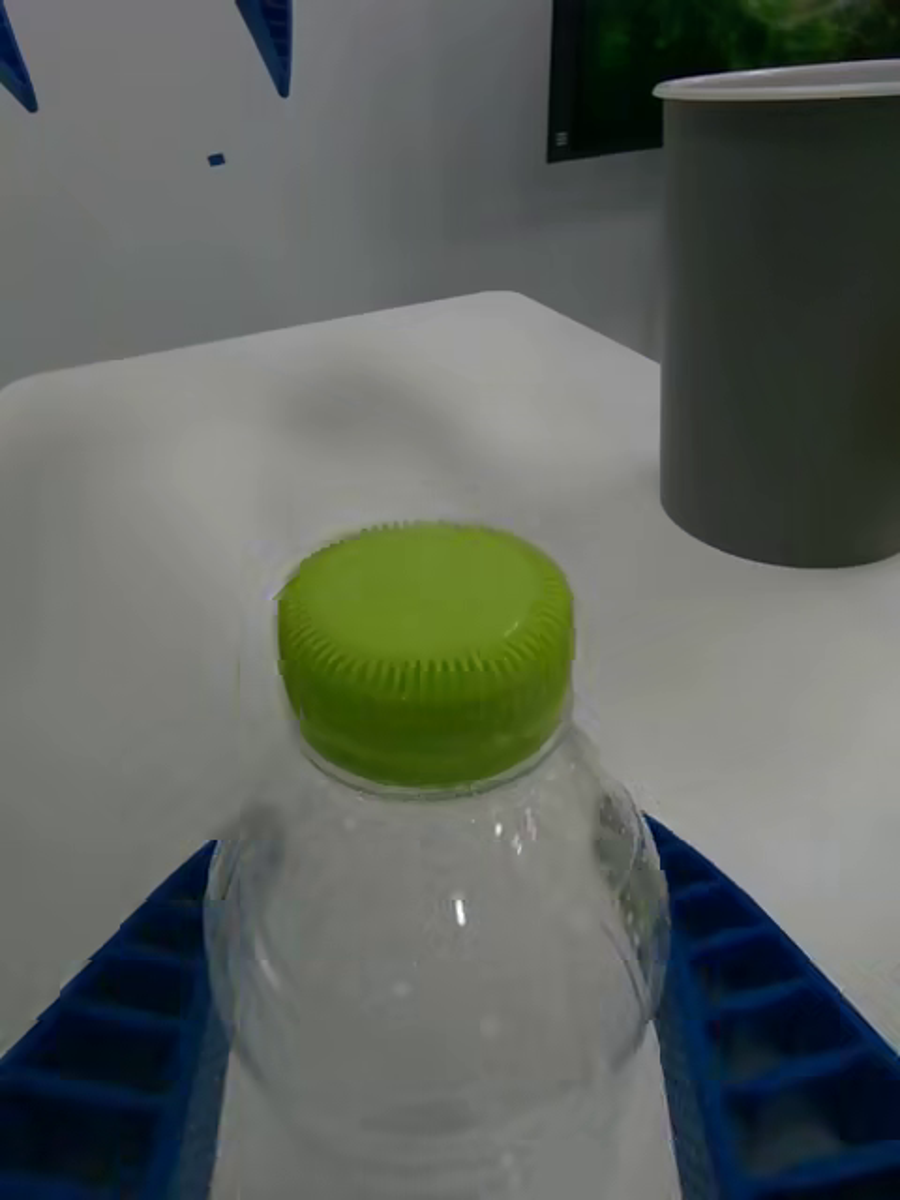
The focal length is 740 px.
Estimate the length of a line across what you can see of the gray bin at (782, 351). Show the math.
True size ≈ 28.3 cm
Edge pixels: (778, 72), (778, 563)
Size in pixels = 563 - 72 = 491 px
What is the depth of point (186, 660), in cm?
39.0
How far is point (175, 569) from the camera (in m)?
0.463
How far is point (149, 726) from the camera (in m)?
0.351
